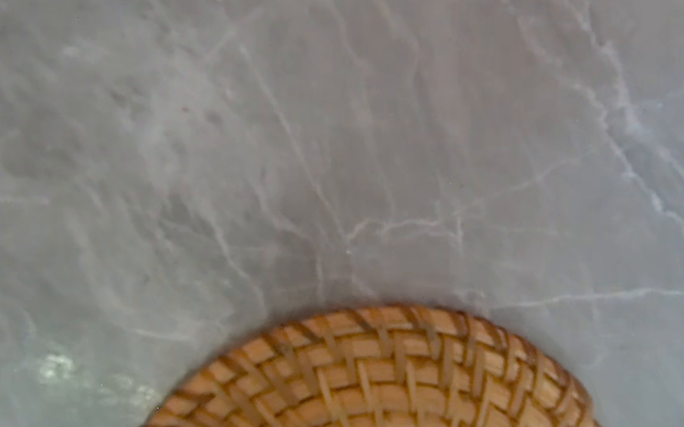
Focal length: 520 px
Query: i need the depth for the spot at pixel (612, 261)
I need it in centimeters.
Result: The camera is 9.9 centimeters from the spot at pixel (612, 261).
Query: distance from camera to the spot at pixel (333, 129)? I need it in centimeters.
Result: Estimated at 9.7 centimeters.
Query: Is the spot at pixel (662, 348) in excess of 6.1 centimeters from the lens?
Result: yes
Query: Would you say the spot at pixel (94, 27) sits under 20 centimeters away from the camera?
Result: yes
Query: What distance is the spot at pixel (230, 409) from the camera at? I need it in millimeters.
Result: 90 millimeters, roughly.
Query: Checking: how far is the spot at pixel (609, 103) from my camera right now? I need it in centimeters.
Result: The spot at pixel (609, 103) sits about 10.0 centimeters away.
